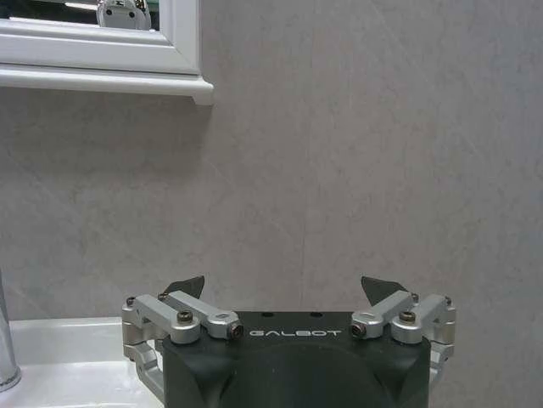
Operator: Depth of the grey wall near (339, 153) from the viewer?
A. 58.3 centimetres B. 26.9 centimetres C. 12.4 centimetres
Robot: A
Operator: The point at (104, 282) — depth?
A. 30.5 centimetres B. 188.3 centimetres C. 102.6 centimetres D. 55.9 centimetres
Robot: D
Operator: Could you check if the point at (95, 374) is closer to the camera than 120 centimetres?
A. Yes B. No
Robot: A
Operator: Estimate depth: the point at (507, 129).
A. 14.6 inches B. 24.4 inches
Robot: B
